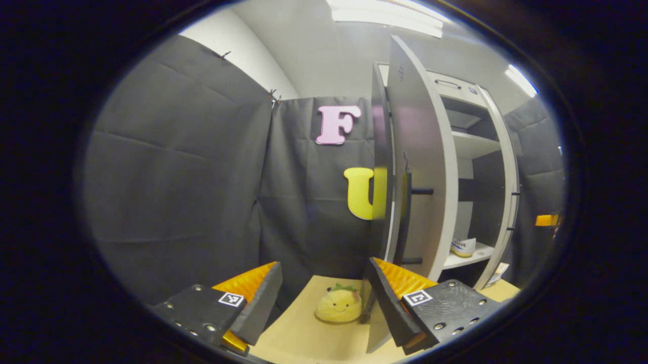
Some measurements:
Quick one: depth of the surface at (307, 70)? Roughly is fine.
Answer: 75 inches
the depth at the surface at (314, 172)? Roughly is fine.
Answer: 38 inches
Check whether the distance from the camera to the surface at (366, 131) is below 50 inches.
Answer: Yes
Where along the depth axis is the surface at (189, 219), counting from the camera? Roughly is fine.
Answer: 19 inches
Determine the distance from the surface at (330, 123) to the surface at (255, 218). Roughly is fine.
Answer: 34 inches
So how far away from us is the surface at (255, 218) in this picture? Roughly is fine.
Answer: 36 inches
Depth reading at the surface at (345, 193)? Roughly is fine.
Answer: 36 inches
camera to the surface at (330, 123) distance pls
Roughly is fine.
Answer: 40 inches
